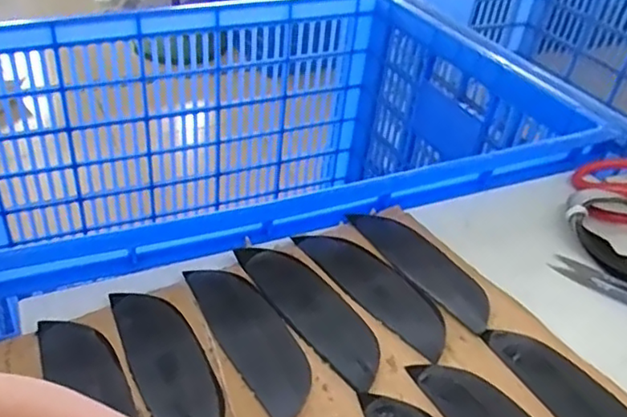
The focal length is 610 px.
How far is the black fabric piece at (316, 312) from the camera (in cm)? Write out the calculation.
Edge pixels: (237, 249), (370, 388)
Actual size: about 13.8 cm
Size in pixels = sqrt((370 - 237)^2 + (388 - 249)^2) = 192 px
Depth = focal length * actual size / size in pixels = 610 * 13.8 / 192 = 43.8 cm
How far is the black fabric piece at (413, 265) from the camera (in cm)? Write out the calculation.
Edge pixels: (350, 215), (488, 329)
Actual size: about 14.0 cm
Size in pixels = sqrt((488 - 350)^2 + (329 - 215)^2) = 179 px
Depth = focal length * actual size / size in pixels = 610 * 14.0 / 179 = 47.7 cm
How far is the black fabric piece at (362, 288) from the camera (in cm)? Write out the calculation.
Edge pixels: (298, 236), (440, 356)
Actual size: about 13.9 cm
Size in pixels = sqrt((440 - 298)^2 + (356 - 236)^2) = 186 px
Depth = focal length * actual size / size in pixels = 610 * 13.9 / 186 = 45.6 cm
